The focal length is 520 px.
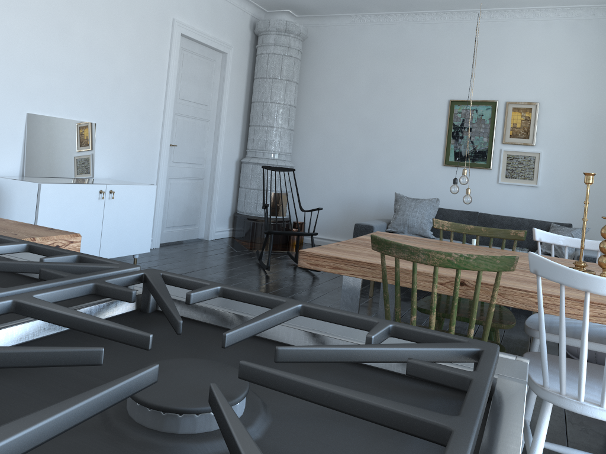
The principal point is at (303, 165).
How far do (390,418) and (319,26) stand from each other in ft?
23.7

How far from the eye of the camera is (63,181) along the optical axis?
647cm

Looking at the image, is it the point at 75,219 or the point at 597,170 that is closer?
the point at 75,219

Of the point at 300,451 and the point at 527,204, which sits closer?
the point at 300,451

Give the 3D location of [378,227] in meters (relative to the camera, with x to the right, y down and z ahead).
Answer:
(0.82, 0.69, 5.69)

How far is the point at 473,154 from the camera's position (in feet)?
20.5

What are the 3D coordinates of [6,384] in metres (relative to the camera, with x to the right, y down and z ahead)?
(-0.18, 0.14, 0.32)

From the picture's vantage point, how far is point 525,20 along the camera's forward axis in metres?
6.07

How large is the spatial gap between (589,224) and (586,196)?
413cm

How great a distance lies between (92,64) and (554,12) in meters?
4.98

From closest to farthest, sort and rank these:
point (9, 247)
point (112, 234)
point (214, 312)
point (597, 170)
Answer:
point (214, 312)
point (9, 247)
point (112, 234)
point (597, 170)

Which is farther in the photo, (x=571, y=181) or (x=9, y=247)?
(x=571, y=181)

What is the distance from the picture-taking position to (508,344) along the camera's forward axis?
135 inches

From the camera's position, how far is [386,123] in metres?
6.72

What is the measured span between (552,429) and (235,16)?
223 inches

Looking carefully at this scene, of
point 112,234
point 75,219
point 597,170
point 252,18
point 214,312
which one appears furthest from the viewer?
point 252,18

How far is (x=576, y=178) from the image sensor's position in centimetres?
578

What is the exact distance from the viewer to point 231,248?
19.9 ft

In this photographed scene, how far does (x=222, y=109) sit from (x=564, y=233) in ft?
13.4

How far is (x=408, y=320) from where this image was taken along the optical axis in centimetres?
377

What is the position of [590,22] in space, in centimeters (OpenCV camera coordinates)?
(320, -159, 579)

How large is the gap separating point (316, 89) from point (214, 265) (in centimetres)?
312

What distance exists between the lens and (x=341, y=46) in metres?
7.03
